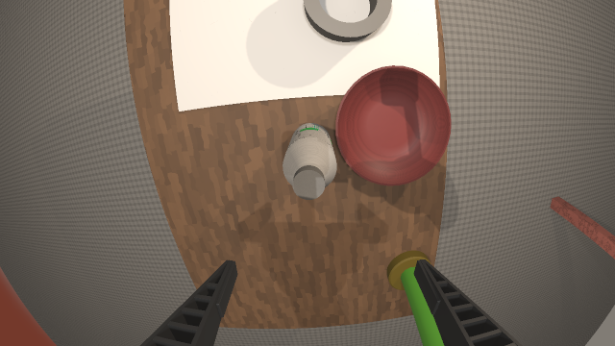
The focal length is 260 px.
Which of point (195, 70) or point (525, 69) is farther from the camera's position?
point (525, 69)

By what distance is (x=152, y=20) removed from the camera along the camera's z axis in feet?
1.091

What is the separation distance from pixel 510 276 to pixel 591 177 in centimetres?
88.5

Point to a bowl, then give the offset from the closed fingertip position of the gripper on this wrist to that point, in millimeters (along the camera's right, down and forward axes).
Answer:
[393, 125], offset (119, -125, 245)

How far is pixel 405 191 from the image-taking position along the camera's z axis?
425 millimetres

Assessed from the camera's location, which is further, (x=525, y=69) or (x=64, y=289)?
(x=64, y=289)

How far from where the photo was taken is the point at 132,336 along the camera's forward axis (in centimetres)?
161.6

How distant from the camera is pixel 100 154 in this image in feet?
3.447

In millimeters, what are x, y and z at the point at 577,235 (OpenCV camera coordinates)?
(1974, 461, 1172)

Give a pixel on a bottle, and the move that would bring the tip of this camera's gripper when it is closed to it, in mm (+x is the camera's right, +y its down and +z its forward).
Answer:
[308, 160], offset (-10, -66, 124)

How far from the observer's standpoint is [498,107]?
92.8 centimetres

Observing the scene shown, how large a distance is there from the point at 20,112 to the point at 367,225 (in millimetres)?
2117

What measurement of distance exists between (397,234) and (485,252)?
3.785ft

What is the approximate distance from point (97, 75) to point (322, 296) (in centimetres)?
131.6

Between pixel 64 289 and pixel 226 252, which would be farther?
pixel 64 289

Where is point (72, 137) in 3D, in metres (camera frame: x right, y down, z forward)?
(-1.269, -0.189, 1.022)

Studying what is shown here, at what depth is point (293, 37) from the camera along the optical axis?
0.344 metres

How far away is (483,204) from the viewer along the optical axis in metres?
1.089

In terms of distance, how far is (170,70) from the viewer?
363 mm
